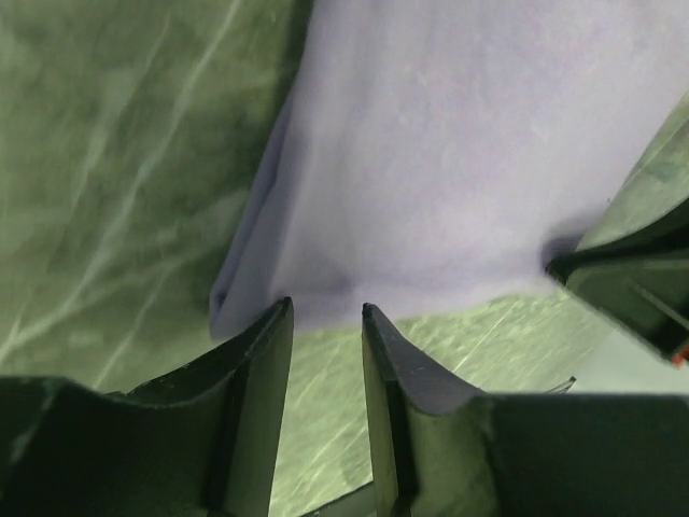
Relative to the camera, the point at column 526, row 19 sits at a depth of 14.1cm.
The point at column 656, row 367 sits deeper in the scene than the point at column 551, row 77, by 48.5cm.
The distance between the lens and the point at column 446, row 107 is 14.6cm.
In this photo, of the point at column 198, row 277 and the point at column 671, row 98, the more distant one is the point at column 671, row 98.
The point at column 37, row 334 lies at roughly 11.3cm from the camera.
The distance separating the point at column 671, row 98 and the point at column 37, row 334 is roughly 32.5cm.
